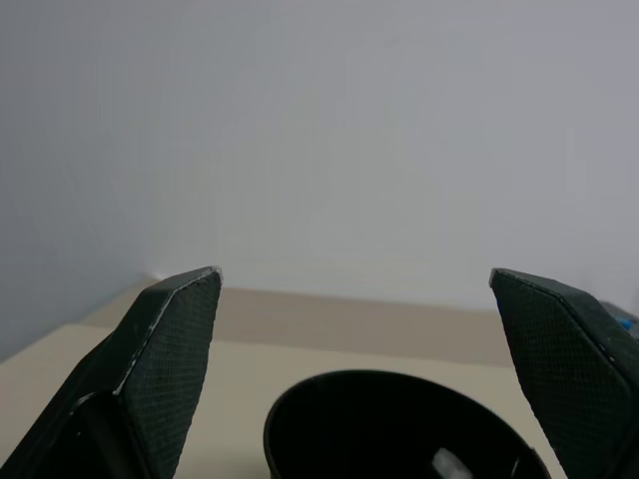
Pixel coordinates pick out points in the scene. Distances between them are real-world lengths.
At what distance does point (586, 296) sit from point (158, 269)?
0.590m

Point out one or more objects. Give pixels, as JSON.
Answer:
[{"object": "marker", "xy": [446, 460]}]

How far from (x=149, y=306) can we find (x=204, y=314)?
2.1 cm

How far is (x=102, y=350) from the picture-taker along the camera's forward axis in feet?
0.202

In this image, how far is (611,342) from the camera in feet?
0.206

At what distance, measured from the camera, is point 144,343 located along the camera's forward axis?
0.203 feet

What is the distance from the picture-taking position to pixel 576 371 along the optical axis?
67mm

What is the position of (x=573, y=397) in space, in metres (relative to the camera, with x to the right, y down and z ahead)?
(0.045, 0.028, 0.069)

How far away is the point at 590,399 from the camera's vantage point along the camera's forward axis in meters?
0.064

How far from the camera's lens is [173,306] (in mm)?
72

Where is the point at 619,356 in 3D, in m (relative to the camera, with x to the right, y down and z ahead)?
(0.046, 0.018, 0.060)

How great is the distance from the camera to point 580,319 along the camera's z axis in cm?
6.8

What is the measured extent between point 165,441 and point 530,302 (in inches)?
3.01

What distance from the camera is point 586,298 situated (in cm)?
7.3
